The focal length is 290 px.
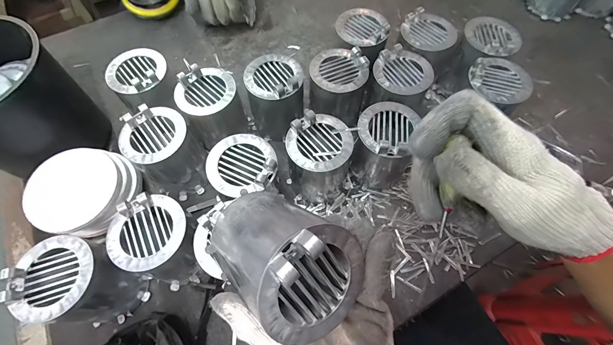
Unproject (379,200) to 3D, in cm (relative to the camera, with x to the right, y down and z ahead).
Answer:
(11.5, 4.4, 46.5)

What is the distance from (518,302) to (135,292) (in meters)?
1.081

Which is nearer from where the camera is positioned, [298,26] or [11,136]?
[11,136]

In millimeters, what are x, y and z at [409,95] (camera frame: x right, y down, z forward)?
(146, -109, 416)

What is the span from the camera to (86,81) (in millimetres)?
587

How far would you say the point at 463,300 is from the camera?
0.536 metres

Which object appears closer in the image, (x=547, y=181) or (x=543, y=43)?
(x=547, y=181)

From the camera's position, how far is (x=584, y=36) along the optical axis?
653mm

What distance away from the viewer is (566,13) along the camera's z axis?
0.665m

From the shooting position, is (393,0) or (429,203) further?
(393,0)

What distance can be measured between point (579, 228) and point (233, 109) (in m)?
0.415

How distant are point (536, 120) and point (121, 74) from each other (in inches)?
27.46

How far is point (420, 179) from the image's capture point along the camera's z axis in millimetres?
230

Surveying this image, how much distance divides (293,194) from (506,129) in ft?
1.055

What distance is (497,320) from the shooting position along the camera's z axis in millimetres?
992

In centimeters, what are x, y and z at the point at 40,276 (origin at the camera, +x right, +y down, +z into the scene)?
(-28.6, 11.2, 31.7)

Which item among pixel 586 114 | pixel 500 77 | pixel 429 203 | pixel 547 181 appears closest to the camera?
pixel 547 181

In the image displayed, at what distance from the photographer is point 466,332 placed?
48.0cm

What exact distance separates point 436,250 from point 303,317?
293mm

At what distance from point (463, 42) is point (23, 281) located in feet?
2.167

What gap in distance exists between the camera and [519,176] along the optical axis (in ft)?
0.643

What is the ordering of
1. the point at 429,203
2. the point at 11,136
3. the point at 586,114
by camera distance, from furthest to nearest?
the point at 586,114 → the point at 11,136 → the point at 429,203

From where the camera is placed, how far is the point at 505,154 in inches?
7.69
